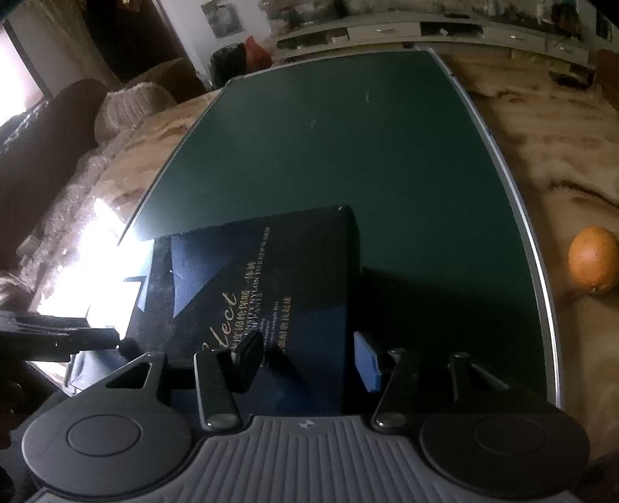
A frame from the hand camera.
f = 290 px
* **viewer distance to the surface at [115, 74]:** 182.7 cm
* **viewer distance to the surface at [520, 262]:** 21.6 cm
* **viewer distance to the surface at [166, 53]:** 182.1 cm
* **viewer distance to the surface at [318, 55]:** 157.4 cm
